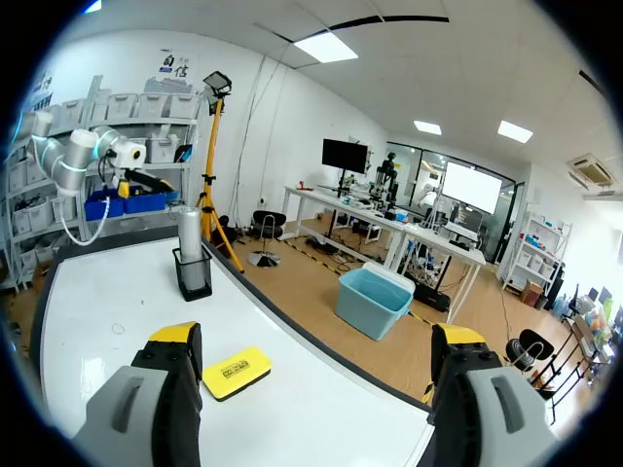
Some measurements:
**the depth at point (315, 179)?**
Roughly 3.74 metres.

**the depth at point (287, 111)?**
Roughly 2.71 metres.

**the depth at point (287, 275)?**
Roughly 2.02 metres.

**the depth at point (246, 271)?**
Roughly 1.92 metres.

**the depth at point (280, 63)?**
Roughly 2.22 metres.

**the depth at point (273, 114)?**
Roughly 2.54 metres.

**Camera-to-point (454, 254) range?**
Roughly 1.36 metres.

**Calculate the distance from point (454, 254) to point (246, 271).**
Roughly 1.87 metres.

